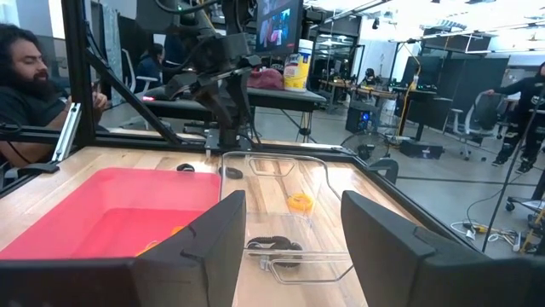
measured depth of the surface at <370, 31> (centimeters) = 512.8
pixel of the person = <31, 69>
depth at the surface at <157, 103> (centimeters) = 103.6
